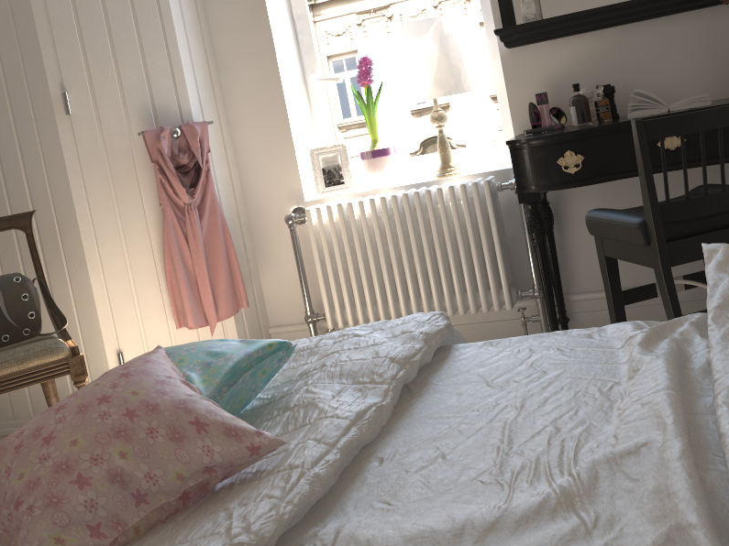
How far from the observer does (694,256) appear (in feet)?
7.07

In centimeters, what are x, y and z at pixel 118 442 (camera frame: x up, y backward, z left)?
(-22, -112, 32)

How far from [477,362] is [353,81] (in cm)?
226

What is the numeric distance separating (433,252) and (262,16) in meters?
1.25

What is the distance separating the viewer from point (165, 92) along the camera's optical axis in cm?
323

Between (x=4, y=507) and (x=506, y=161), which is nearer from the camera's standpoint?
(x=4, y=507)

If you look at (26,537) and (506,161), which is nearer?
(26,537)

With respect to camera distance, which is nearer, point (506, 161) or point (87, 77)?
point (87, 77)

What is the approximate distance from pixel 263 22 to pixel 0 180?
4.05 feet

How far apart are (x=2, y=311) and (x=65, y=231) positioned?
1.90 ft

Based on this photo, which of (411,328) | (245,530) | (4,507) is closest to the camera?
(245,530)

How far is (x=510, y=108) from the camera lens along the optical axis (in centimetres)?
314

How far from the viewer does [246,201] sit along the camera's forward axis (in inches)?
143

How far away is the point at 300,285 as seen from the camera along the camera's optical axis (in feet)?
11.9

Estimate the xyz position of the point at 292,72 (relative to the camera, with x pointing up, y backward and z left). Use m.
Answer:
(0.89, -3.55, 0.32)

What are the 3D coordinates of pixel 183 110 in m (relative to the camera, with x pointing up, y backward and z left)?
(0.66, -3.27, 0.74)

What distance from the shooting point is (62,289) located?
324 cm

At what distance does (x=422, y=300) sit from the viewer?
3.28m

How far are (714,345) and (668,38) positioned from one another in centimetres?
199

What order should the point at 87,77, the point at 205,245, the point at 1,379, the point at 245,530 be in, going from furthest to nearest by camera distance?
the point at 205,245, the point at 87,77, the point at 1,379, the point at 245,530

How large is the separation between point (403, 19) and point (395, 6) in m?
0.07

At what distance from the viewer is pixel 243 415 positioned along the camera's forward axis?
60.1 inches

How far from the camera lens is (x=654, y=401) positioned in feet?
3.71
